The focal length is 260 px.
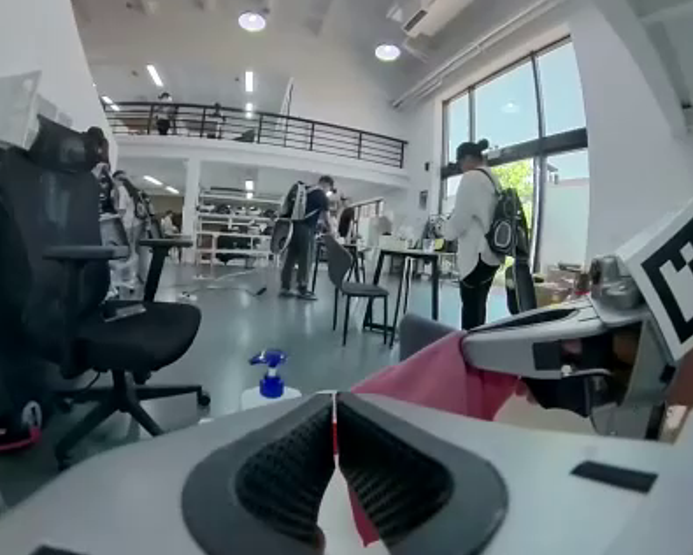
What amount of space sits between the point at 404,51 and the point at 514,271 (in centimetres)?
613.7

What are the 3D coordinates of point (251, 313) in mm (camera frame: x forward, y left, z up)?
(2492, 923, -362)

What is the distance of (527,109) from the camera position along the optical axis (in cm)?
354.8

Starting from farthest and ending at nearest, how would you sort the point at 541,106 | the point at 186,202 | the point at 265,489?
the point at 186,202, the point at 541,106, the point at 265,489

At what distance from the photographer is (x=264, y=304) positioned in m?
2.816

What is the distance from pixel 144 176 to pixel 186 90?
2.289 meters

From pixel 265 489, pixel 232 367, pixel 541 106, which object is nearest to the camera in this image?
pixel 265 489

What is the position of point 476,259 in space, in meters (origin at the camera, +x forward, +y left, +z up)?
(1.629, -0.839, 0.112)

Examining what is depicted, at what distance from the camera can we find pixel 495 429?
0.235 ft

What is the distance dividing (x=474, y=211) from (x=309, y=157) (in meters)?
4.912

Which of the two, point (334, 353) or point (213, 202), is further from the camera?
point (213, 202)

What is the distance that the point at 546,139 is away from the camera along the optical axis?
3.292 meters

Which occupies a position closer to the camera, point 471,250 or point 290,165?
point 471,250

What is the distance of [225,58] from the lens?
177.67 inches

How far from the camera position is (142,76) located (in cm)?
410.9

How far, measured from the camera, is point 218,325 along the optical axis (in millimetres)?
2059

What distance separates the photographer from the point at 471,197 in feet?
5.279

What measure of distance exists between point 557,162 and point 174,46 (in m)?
7.868

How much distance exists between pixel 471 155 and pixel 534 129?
3204 millimetres

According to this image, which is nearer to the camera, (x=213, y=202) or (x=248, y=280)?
(x=248, y=280)

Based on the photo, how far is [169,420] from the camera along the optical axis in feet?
2.952

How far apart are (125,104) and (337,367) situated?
277.58 inches

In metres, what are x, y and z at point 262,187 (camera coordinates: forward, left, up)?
(6.202, 2.105, 2.269)
